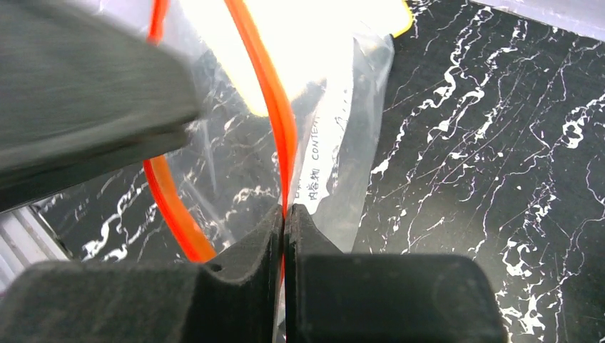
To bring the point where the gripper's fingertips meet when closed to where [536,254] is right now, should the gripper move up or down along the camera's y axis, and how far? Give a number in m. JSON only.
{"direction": "down", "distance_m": 0.073}

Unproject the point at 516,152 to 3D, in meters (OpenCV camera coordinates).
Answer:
(0.280, -0.029, 0.401)

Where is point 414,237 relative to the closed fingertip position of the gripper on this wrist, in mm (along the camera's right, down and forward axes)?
(143, 59, 224)

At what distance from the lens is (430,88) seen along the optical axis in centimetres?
46.1

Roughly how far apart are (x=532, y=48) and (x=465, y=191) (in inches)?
10.67

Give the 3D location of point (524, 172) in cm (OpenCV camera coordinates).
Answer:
(28.1, -0.3, 38.9)

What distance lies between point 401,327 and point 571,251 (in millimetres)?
434

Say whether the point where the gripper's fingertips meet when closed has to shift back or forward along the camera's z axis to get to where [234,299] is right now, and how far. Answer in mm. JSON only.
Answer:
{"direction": "back", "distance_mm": 100}

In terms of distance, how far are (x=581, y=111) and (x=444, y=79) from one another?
18.0 centimetres

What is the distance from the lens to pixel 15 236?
45.3 cm

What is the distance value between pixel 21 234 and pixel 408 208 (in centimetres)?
55.5

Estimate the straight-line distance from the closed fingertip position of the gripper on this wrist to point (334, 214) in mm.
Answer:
248

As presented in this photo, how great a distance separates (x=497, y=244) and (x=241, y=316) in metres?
0.39

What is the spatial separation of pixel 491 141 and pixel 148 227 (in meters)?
0.48

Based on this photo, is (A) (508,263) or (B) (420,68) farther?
(B) (420,68)

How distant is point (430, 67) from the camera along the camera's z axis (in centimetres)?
47.8

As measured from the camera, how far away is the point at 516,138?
40.9 cm

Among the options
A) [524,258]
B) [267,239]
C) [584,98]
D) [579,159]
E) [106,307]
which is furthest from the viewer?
[584,98]

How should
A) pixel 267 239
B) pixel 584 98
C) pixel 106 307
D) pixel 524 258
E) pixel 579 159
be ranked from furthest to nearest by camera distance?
pixel 584 98 → pixel 579 159 → pixel 524 258 → pixel 267 239 → pixel 106 307

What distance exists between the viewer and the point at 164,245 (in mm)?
413

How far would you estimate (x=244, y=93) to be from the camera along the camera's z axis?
45.1cm

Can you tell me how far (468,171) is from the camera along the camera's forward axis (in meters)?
0.40

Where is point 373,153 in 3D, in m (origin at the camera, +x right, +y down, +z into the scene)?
(0.097, -0.029, 0.424)

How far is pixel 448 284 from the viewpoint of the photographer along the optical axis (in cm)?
3.3

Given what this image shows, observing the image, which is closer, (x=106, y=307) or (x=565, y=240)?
(x=106, y=307)

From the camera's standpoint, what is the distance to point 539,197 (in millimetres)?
373

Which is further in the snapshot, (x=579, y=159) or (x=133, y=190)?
(x=133, y=190)
